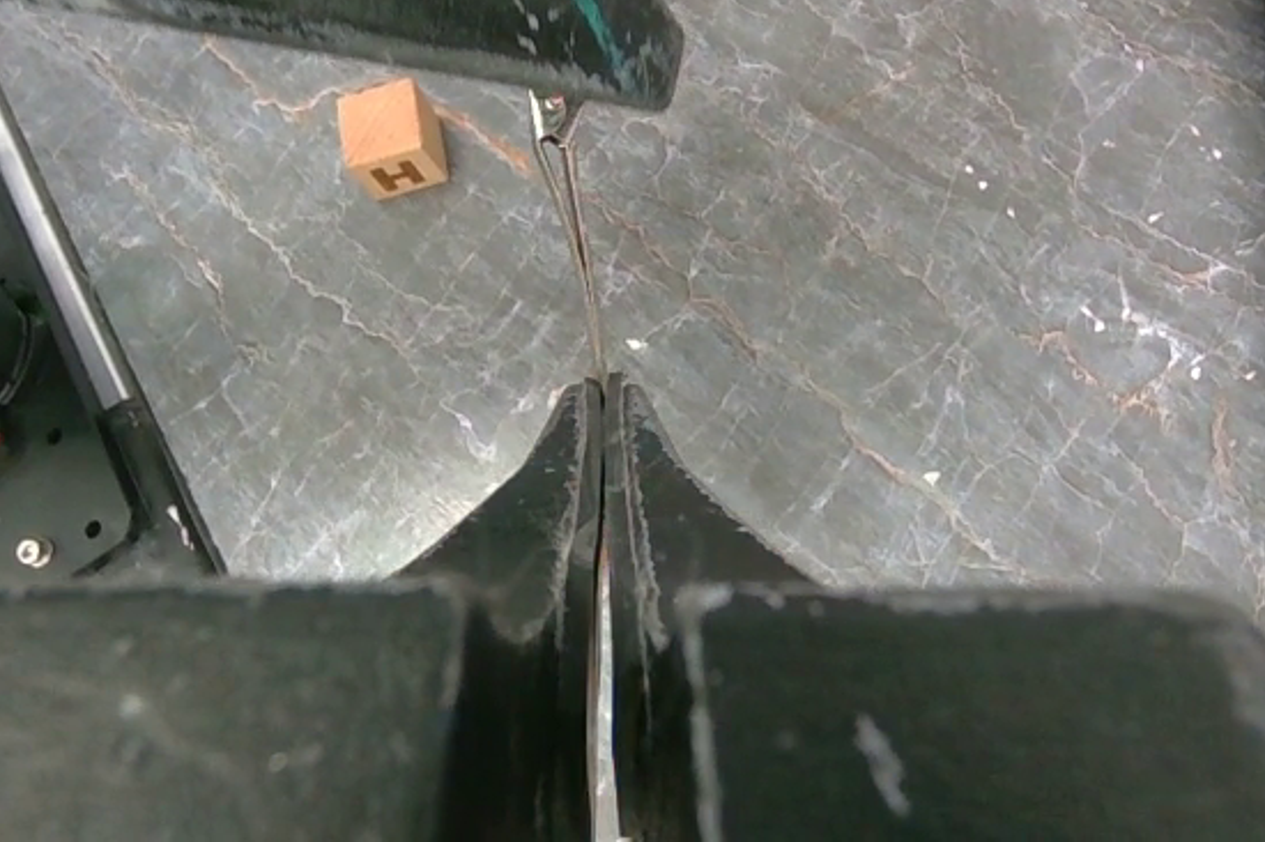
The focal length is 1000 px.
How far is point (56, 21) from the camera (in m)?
0.437
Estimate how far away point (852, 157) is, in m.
0.355
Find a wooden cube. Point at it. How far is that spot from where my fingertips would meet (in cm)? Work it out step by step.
Where the fingertips would meet: pixel (605, 405), depth ≈ 15.0 cm
Wooden cube: pixel (387, 123), depth ≈ 35.6 cm
Ahead = object depth − fingertip depth = 35.6 − 15.0 = 20.6 cm
Right of the fingertips ≈ -8.0 cm
Down from the fingertips ≈ -7.8 cm
Straight-line distance = √(ahead² + right² + down²) = √(20.6² + (-8.0)² + (-7.8)²) = 23.4 cm
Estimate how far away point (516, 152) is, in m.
0.377
